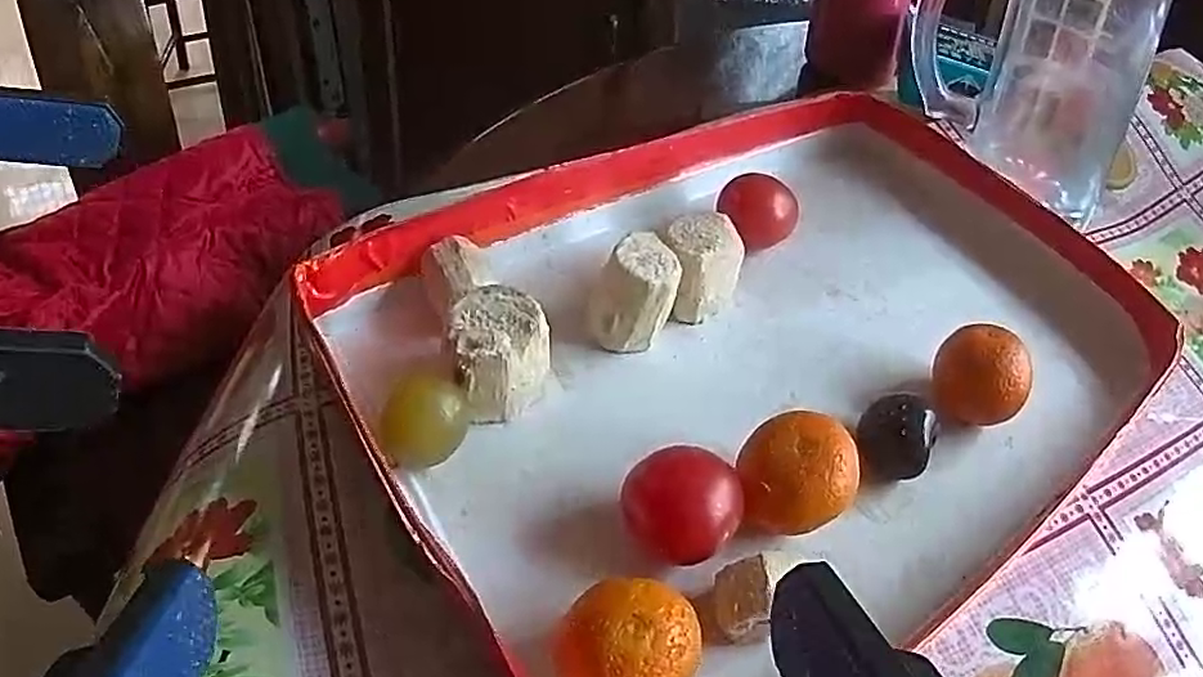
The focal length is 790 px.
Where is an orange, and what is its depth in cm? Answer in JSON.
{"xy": [629, 642], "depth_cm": 16.5}
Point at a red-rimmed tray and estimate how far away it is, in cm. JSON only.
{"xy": [907, 247], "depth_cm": 30.9}
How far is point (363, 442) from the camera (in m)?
0.203
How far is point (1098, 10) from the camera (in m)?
0.250
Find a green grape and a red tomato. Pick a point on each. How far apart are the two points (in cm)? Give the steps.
Green grape: pixel (421, 427), depth ≈ 22.3 cm
Red tomato: pixel (678, 502), depth ≈ 19.6 cm
Offset across the image ≈ 6.9 cm
Depth offset = 22.3 - 19.6 = 2.7 cm
Total distance = √(offset across the image² + depth offset²) = √(6.9² + 2.7²) = 7.4 cm
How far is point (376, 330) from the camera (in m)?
0.272
